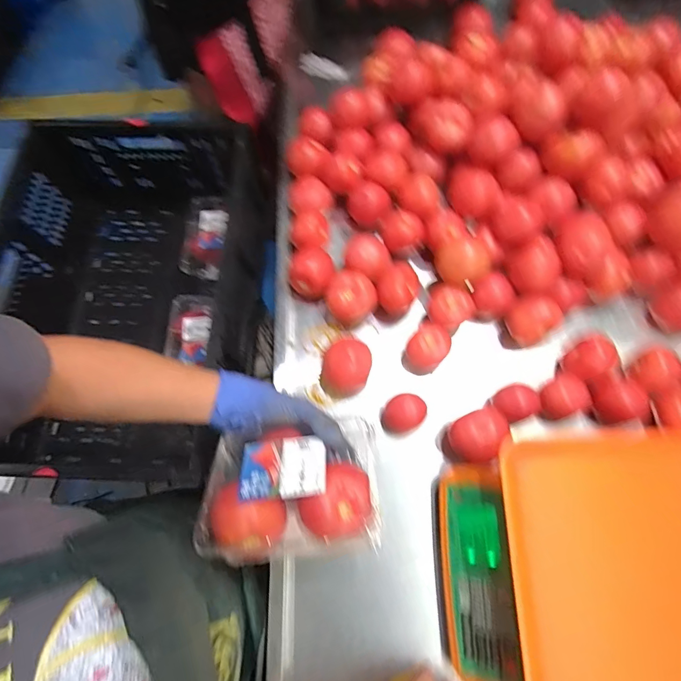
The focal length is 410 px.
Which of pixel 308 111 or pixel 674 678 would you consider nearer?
pixel 674 678

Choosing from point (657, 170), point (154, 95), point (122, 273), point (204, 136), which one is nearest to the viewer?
point (657, 170)

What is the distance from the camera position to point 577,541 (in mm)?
435

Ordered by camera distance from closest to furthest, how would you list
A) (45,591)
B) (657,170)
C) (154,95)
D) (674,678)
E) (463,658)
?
(45,591) → (674,678) → (463,658) → (657,170) → (154,95)

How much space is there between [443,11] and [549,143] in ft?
1.352

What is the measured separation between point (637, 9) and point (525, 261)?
2.225ft

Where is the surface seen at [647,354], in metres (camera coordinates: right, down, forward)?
(0.402, 0.019, 0.533)

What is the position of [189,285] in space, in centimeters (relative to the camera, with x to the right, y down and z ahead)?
(-29.9, -10.8, 80.4)

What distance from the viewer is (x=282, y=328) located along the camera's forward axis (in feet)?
2.008

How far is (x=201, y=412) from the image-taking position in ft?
1.393

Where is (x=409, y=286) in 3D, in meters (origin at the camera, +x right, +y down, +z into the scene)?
(0.098, -0.077, 0.580)

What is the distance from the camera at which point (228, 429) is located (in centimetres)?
43.5

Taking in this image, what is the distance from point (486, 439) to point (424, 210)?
13.22 inches

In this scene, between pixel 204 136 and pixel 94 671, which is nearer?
pixel 94 671

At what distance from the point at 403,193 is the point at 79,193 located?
2.219ft

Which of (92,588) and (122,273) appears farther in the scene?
(122,273)

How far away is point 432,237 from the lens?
580 mm

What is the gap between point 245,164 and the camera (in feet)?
2.400

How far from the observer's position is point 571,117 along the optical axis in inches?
21.65

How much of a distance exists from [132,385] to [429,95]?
579 mm

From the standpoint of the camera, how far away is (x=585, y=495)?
1.446ft

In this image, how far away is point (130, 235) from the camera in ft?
2.851

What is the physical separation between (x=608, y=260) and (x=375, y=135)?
39.5 centimetres
